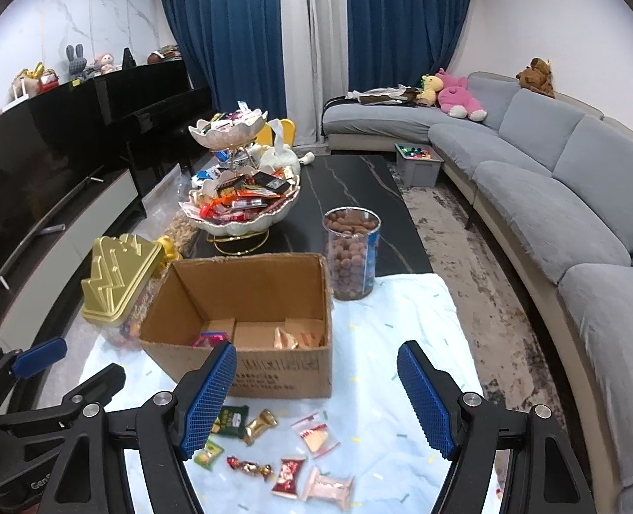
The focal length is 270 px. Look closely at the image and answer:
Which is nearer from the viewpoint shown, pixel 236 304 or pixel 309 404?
pixel 309 404

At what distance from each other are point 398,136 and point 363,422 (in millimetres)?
1833

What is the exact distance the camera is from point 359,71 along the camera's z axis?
2091mm

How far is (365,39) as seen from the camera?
6.104 ft

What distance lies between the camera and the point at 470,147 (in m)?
1.178

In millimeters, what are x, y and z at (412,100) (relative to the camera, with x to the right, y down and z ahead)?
(780, -1291, 1861)

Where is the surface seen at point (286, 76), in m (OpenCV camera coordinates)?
(-0.270, -1.640, 2.056)

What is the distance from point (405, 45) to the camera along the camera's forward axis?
6.149 ft

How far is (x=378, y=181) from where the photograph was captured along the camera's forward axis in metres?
0.865

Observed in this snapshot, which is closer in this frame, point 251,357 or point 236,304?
point 251,357

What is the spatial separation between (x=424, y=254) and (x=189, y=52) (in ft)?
9.272

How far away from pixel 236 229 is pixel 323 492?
0.479m

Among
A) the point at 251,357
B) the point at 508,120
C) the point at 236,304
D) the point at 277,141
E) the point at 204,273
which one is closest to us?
the point at 251,357

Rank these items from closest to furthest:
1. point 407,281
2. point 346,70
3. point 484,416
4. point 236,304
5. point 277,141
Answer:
point 484,416 < point 236,304 < point 407,281 < point 277,141 < point 346,70

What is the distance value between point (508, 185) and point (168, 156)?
2193 mm

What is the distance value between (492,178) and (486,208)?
0.167 metres

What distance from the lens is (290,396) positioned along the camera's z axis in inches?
13.30

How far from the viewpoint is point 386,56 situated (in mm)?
1954

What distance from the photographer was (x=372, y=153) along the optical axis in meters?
1.863

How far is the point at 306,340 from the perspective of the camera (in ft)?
1.268

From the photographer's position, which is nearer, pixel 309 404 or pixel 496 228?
pixel 309 404

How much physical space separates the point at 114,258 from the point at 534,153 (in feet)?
6.516

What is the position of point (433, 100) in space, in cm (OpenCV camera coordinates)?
(102.5, -139.4, 194.9)
